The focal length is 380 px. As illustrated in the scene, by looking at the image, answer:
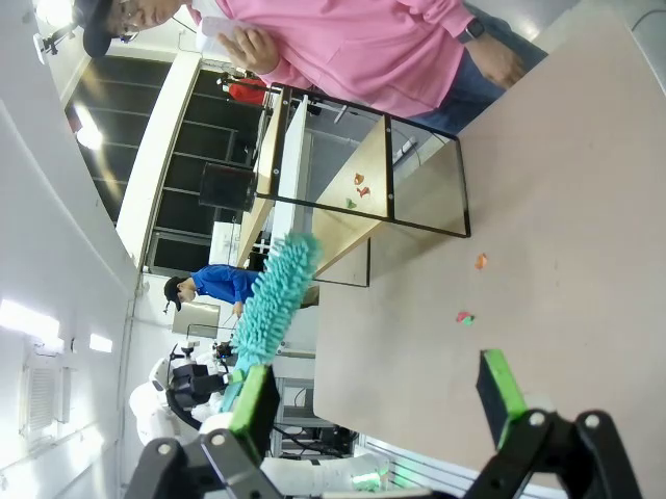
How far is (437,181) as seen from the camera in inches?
28.11

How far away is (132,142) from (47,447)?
4.201 metres

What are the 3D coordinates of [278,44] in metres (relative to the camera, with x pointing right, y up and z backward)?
(-0.098, 0.437, -0.676)

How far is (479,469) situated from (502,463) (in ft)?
1.666

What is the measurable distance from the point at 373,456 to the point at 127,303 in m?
4.544

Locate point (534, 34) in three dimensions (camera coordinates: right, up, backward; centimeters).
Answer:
(91.9, 100.2, -128.9)

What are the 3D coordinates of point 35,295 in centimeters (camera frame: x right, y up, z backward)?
(-205.2, -24.6, -211.5)

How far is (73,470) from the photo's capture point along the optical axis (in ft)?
8.875

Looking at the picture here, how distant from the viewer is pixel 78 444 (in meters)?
2.900

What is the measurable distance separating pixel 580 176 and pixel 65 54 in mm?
5934

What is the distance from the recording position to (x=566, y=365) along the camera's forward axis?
1.242 feet

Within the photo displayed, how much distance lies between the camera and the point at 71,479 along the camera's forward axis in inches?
104.09

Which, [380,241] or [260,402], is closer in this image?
[260,402]

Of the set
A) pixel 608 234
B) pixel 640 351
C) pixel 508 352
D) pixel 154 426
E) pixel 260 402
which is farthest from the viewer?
pixel 154 426

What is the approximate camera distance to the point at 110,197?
4704mm

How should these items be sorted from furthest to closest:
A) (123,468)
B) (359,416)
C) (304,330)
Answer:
1. (123,468)
2. (304,330)
3. (359,416)

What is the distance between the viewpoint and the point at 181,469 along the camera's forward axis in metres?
0.089

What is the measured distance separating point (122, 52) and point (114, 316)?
420.4 cm

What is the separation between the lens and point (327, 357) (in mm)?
1131

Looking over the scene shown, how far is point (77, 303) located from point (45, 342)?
0.672m

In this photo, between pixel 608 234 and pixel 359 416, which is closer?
pixel 608 234

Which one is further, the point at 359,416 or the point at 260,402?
the point at 359,416

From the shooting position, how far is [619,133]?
33.4 cm
